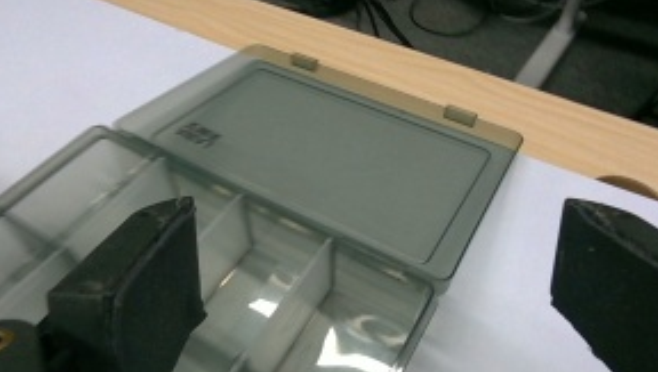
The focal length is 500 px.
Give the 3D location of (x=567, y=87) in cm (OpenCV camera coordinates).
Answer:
(65.1, -26.8, 134.8)

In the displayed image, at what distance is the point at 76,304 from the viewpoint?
0.204 ft

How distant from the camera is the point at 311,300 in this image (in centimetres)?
22.2

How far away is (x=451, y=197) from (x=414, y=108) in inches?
3.26

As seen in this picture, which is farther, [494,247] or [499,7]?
[499,7]

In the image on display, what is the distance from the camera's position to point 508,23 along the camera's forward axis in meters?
1.542

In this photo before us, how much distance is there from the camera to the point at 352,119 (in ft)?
1.060

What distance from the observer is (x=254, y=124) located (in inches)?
12.61

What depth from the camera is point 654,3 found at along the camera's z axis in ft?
5.324

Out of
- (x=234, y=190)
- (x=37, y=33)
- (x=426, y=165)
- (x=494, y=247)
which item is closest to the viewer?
(x=234, y=190)

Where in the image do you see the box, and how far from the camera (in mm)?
(227, 300), 239 mm

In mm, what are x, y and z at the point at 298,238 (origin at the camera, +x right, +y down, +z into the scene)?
(-14, 24, 228)

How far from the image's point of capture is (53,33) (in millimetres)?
402

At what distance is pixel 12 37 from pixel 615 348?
460 mm

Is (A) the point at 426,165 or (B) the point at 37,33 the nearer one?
(A) the point at 426,165

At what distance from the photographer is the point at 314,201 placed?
0.904 feet

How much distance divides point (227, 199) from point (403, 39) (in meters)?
1.354

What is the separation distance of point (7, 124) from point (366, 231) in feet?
0.821
